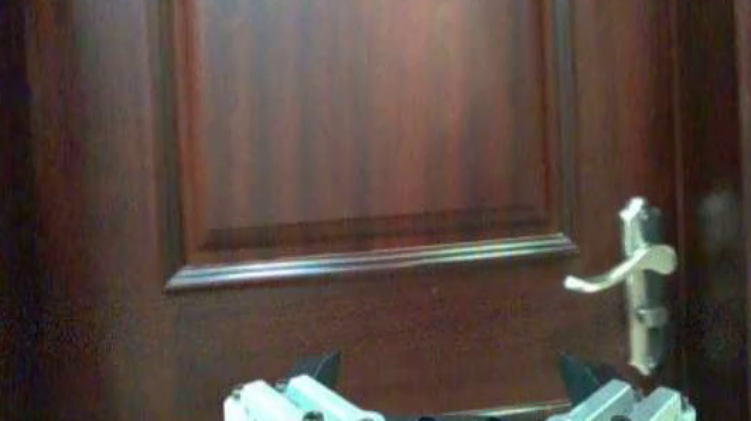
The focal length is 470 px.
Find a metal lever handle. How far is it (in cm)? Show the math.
Pixel: (652, 259)
Endpoints: (565, 283), (675, 255)
Apparent size = √((675 - 565)² + (283 - 255)²) = 114 px
True size ≈ 12.3 cm
Depth = focal length × true size / apparent size = 470 × 12.3 / 114 = 50.7 cm
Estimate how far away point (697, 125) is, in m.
0.505
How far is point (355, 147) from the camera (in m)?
0.526
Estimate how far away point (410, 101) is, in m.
0.530
